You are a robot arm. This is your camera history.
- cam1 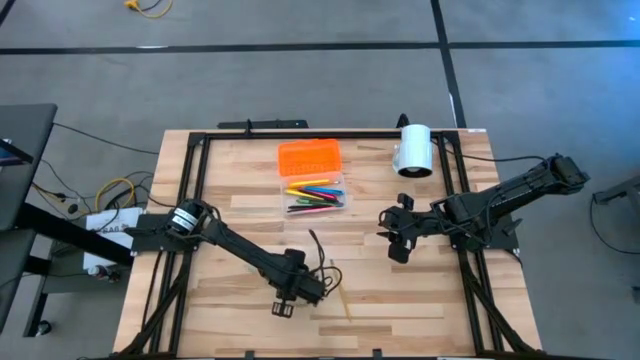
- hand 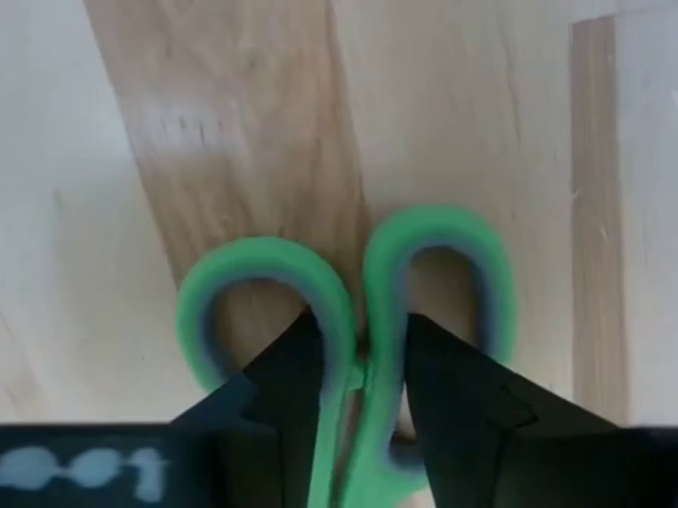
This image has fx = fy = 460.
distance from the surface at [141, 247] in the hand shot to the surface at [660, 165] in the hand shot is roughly 92 millimeters
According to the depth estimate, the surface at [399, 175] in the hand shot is 77 millimeters from the camera.
